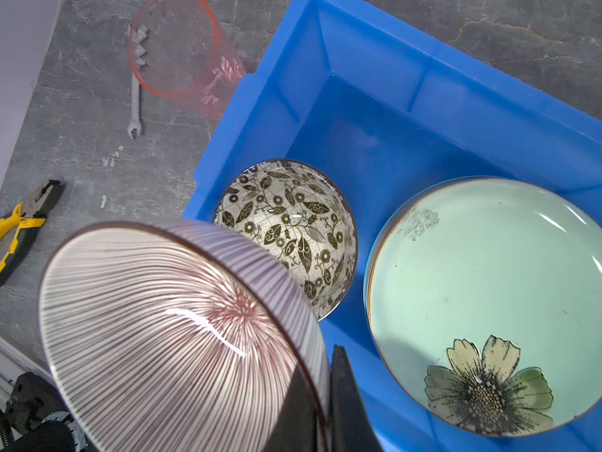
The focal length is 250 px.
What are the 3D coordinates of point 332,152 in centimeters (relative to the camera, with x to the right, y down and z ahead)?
(3.5, -7.5, 26.9)

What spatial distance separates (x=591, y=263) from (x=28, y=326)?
0.649 m

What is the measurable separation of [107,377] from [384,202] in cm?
23.5

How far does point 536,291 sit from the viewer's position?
0.201 meters

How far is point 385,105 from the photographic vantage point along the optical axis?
0.252 m

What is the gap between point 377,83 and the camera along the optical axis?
0.226m

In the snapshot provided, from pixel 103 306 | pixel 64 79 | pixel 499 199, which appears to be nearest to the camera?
pixel 103 306

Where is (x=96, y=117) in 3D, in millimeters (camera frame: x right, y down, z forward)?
(-268, -135, 352)

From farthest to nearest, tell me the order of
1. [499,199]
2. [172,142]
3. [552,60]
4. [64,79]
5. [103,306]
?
[64,79]
[172,142]
[552,60]
[499,199]
[103,306]

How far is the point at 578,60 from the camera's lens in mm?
214

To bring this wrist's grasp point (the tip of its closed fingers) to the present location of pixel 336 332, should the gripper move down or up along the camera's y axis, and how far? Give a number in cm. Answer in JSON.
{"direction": "down", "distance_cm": 5.7}

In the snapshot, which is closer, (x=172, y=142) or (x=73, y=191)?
(x=172, y=142)

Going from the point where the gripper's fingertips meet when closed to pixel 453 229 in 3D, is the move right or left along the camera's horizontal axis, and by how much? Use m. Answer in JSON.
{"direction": "right", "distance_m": 0.130}

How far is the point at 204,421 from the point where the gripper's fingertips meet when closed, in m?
0.069

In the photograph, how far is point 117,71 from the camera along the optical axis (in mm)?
342

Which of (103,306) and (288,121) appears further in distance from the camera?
(288,121)

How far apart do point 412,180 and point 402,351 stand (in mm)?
152

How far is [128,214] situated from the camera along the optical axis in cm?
34.4

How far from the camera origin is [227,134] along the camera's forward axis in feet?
0.649

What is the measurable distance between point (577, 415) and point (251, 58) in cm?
43.6

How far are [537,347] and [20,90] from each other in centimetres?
66.5

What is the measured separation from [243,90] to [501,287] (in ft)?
0.863

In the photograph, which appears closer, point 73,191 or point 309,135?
point 309,135

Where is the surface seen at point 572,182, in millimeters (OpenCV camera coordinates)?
(212, -32, 180)

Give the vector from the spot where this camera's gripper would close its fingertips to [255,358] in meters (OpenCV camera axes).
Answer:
(-0.029, 0.014, 0.035)

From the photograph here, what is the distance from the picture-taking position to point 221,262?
2.64 inches

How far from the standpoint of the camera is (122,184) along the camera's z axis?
34.5cm
